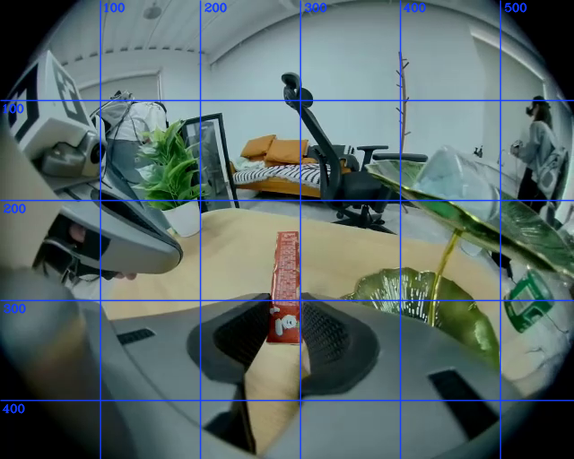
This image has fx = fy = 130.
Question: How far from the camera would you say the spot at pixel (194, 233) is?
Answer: Depth: 358 mm.

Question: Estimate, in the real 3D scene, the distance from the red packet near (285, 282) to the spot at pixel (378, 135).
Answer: Straight line: 1841 mm.

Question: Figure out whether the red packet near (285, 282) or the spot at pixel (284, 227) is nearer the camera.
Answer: The red packet near (285, 282) is nearer the lens.

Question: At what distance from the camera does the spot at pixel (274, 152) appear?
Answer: It's roughly 1698 mm from the lens.

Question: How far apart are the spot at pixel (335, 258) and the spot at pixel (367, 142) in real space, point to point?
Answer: About 1708 mm, straight-line.

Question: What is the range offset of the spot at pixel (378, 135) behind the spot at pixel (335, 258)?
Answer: My estimate is 923 mm.

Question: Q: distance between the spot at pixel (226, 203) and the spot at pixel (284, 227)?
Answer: I get 1311 mm.

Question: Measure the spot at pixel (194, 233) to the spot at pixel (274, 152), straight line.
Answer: Roughly 1699 mm in a straight line.

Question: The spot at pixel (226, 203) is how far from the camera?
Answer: It's 1450 mm away.

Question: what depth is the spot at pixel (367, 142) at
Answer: That's 1287 mm.

